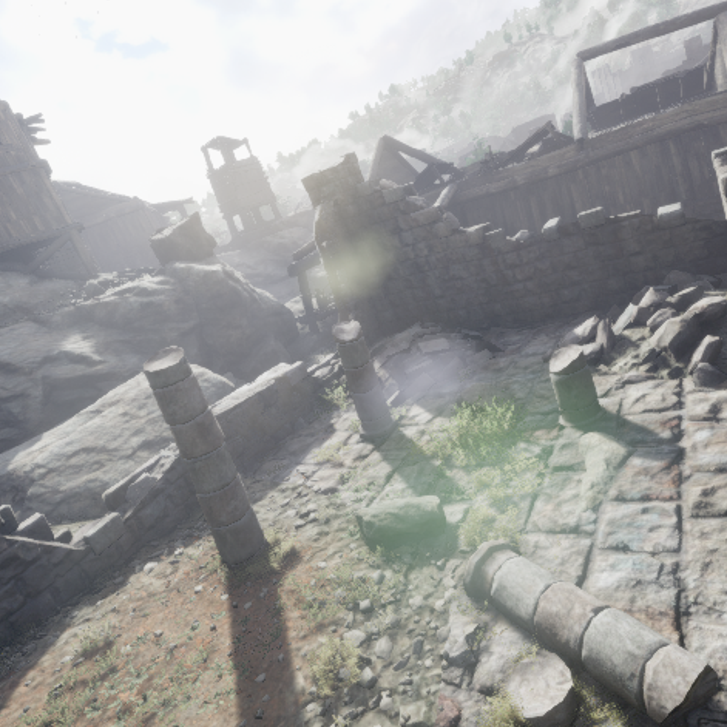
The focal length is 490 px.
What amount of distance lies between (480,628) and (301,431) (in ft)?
22.2

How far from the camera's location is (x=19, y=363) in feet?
47.9

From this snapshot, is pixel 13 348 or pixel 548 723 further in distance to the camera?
pixel 13 348

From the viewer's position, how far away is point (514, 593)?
16.2 ft

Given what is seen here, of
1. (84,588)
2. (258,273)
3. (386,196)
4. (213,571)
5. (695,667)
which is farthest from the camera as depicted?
(258,273)

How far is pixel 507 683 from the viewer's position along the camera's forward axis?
452 cm

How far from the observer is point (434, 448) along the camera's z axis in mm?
8164

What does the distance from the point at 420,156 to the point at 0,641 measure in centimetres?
2317

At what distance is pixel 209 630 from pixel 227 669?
0.72 m

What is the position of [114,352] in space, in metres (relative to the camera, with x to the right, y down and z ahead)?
(-8.12, -0.46, 16.47)

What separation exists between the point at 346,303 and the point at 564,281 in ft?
18.7

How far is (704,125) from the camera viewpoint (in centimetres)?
1389

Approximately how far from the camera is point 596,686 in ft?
13.8

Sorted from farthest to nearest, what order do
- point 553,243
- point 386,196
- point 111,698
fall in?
1. point 386,196
2. point 553,243
3. point 111,698

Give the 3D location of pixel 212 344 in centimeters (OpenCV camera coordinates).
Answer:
(-546, -78, 1810)

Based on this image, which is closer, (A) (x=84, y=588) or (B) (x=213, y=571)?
(B) (x=213, y=571)

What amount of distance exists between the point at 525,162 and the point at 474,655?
16.1 meters

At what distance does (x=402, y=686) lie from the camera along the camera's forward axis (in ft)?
15.8

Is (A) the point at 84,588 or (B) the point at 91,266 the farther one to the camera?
(B) the point at 91,266

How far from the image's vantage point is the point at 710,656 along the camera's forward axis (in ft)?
13.4

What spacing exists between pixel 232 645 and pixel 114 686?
1267 mm

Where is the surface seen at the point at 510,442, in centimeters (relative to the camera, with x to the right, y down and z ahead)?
(235, 121, 797)

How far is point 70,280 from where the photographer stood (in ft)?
70.7
